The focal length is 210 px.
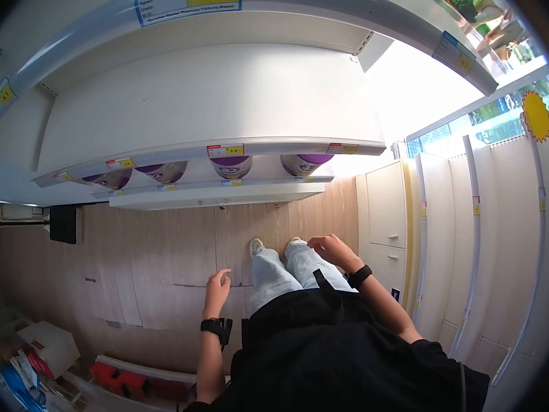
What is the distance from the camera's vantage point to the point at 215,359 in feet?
1.114

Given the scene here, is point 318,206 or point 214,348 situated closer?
point 214,348

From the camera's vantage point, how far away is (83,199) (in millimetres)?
546

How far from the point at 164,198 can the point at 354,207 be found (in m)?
1.238

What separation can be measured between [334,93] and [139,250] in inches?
55.34

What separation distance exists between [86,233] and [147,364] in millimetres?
1189

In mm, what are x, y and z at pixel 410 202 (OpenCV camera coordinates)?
(701, -23, 922)

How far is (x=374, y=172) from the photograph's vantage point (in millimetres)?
1202

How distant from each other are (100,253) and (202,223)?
33.76 inches

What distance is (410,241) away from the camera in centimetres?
91.0

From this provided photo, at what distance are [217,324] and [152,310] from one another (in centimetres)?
110.3

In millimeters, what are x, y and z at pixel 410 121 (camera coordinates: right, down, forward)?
(1305, -803, 1593)

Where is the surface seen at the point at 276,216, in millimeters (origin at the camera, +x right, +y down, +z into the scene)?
(15, 68, 1343)

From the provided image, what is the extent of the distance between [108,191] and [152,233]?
0.673 m

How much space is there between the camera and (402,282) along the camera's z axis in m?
0.914

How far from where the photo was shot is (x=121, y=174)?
548 millimetres

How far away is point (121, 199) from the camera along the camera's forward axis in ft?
2.297

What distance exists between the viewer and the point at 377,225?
3.843 feet

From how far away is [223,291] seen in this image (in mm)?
476
